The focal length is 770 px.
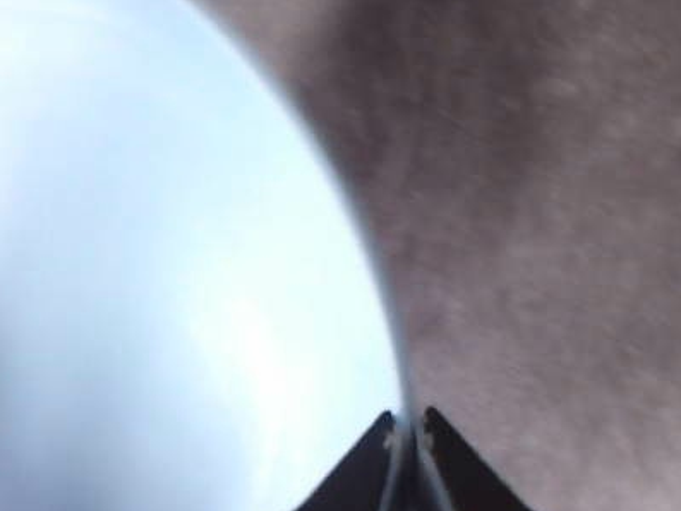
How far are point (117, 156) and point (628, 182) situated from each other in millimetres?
150

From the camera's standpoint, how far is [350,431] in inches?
6.46

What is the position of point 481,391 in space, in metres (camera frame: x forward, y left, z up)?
(0.263, -0.049, -0.047)

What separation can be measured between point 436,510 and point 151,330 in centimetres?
11.1

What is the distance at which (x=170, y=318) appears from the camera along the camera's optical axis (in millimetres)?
189

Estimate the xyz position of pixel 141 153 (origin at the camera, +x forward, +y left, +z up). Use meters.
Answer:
(0.186, 0.046, 0.024)

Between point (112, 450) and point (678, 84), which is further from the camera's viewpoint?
point (678, 84)

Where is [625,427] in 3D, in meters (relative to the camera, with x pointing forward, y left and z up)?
(0.233, -0.089, -0.054)

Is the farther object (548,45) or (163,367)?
(548,45)

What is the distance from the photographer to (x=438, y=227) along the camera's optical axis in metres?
0.28

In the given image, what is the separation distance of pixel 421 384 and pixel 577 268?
0.07 m

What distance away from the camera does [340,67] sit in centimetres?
30.3

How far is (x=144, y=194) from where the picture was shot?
0.19 meters

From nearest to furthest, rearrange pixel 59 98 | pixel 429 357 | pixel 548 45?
pixel 59 98, pixel 548 45, pixel 429 357

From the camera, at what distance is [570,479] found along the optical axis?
0.796ft

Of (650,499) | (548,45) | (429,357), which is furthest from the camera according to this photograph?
(429,357)

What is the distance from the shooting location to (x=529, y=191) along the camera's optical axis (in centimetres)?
25.6

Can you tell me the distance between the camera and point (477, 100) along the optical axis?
26.8cm

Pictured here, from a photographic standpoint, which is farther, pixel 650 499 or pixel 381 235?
pixel 381 235

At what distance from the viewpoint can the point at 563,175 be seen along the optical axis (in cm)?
24.9

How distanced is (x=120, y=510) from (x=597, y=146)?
0.572 feet

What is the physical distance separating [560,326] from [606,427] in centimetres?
3.5

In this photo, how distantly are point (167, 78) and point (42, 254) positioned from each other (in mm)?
56
